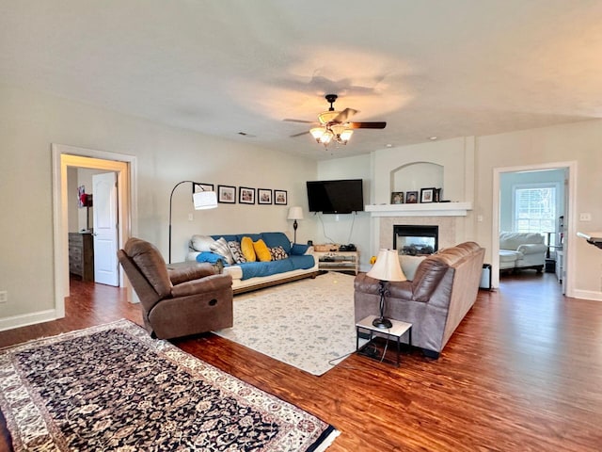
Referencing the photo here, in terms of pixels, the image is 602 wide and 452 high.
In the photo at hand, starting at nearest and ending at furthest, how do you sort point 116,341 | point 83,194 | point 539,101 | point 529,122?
point 116,341 → point 539,101 → point 529,122 → point 83,194

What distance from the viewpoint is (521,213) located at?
8.47 m

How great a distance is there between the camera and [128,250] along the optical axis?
2.95m

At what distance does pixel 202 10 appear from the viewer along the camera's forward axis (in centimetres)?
213

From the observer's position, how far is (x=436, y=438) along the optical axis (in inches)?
68.0

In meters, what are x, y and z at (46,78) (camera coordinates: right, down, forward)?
(-2.64, -1.53, 3.18)

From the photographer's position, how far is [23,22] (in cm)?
225

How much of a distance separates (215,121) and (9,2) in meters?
2.63

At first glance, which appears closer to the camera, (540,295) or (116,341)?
(116,341)

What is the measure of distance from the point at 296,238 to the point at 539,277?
206 inches

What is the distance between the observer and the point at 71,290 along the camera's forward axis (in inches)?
205

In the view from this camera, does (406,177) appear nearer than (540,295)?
No

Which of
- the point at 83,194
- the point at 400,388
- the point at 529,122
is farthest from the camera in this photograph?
the point at 83,194

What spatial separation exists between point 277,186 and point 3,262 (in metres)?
4.58

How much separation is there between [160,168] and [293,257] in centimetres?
274

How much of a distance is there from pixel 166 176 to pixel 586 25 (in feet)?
16.4

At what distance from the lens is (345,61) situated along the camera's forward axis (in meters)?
2.82

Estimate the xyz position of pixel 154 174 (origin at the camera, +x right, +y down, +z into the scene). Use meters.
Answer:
(-2.22, -0.78, 4.65)

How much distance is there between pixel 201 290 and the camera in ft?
10.2

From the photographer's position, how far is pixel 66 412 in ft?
6.35

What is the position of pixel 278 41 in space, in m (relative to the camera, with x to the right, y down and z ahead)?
(-0.18, -1.51, 2.51)

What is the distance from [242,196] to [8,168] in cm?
334

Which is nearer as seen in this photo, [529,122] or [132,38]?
[132,38]
